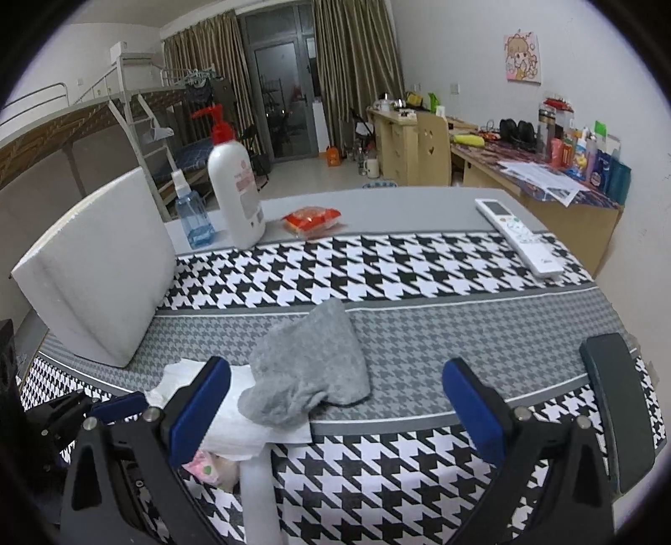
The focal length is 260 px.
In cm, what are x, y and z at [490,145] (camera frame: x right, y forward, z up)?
(60.9, 76.7, 55.3)

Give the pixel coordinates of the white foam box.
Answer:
(101, 268)

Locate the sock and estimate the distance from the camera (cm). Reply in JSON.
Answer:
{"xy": [310, 373], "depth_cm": 17.6}

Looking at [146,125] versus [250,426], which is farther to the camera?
[146,125]

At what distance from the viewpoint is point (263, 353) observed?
0.598ft

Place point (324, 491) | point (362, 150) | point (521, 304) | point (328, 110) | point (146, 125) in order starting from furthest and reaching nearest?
point (328, 110) → point (362, 150) → point (146, 125) → point (521, 304) → point (324, 491)

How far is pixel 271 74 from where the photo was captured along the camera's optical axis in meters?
2.70

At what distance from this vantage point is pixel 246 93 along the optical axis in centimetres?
271.8

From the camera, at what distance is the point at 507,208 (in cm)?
32.7

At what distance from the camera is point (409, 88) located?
2460 millimetres

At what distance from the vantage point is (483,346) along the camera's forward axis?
187mm

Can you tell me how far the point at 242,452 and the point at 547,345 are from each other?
262 mm

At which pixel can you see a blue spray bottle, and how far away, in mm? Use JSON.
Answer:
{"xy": [193, 214], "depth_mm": 339}

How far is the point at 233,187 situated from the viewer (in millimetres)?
281

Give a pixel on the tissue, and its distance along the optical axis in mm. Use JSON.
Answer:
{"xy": [235, 424], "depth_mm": 142}

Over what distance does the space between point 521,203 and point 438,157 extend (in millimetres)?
532

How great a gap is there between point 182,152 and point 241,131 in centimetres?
92.4

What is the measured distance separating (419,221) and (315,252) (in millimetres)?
156

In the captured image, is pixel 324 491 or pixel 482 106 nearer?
pixel 324 491

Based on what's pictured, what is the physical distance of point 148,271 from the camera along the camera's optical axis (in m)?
0.25

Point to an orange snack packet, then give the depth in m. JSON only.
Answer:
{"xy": [313, 220], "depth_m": 0.327}

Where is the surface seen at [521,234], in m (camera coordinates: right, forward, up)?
(0.244, 0.269, 0.067)

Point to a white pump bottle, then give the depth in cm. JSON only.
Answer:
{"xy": [235, 193], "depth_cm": 28.7}
